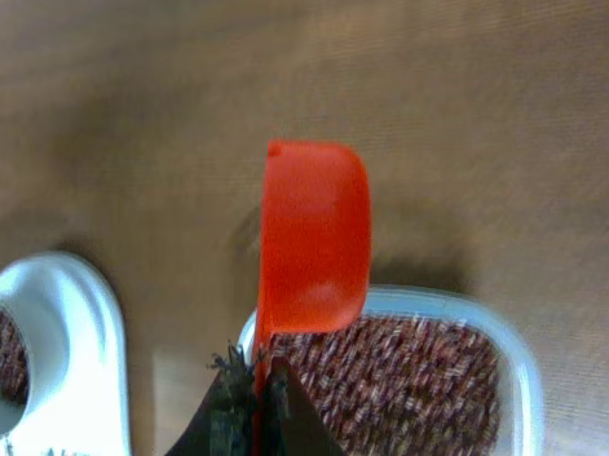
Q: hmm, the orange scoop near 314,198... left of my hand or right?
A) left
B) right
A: B) right
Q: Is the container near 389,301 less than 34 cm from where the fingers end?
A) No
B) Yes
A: B) Yes
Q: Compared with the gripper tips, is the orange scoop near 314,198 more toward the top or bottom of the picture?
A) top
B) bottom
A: A) top
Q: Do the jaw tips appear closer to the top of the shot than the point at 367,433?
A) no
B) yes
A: B) yes
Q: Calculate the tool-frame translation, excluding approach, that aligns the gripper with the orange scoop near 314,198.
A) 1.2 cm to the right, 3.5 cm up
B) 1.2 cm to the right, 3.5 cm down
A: A) 1.2 cm to the right, 3.5 cm up
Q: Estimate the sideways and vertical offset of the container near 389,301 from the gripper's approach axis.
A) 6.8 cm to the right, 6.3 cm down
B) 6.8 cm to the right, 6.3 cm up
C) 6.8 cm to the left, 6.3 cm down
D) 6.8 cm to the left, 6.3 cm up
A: A) 6.8 cm to the right, 6.3 cm down
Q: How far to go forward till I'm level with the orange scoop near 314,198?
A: 2.2 cm
